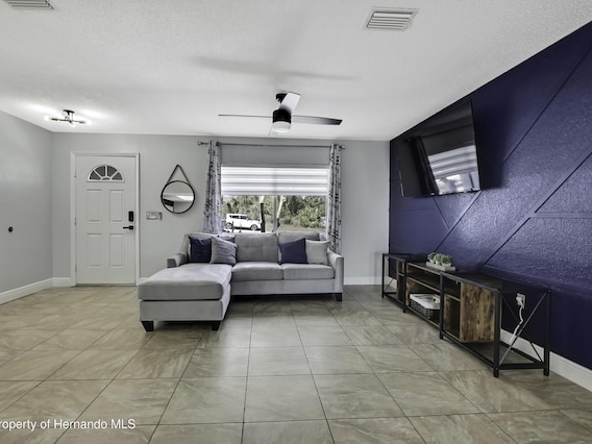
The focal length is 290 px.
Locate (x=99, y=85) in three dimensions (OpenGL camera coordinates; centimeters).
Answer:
(-208, 144, -302)

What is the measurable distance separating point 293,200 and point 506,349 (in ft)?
11.6

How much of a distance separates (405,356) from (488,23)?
2616mm

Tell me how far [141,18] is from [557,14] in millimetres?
2819

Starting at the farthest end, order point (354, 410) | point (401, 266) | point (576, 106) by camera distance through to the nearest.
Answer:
point (401, 266) → point (576, 106) → point (354, 410)

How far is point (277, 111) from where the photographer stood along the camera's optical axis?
3.04m

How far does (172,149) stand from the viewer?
4888 millimetres

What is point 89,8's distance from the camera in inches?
74.4

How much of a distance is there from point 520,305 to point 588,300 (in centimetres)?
48

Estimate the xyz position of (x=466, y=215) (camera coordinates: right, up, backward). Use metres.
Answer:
(1.88, 0.08, -3.37)

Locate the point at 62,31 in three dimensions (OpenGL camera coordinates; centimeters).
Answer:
(-175, 142, -211)

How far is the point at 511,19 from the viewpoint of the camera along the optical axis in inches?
82.3

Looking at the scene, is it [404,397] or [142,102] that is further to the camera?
[142,102]

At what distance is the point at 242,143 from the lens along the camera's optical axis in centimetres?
499

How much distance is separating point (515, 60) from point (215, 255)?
154 inches

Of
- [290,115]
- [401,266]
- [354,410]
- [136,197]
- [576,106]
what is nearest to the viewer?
[354,410]

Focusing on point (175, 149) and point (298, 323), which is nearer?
point (298, 323)

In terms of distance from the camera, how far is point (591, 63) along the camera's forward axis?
2.17 metres

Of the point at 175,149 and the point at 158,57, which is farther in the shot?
the point at 175,149

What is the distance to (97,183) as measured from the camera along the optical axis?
4.79 meters

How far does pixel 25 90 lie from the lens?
3103 millimetres

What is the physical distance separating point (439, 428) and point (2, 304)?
5098 mm

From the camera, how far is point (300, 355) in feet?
8.36
